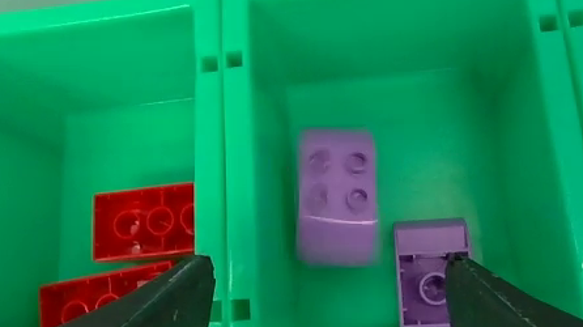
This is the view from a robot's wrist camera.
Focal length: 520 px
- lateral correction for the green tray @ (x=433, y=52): right
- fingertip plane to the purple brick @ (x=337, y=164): 0.07 meters
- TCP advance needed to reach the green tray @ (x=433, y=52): 0.12 meters
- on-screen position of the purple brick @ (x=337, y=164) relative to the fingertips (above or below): above
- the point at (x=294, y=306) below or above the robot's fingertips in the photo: below
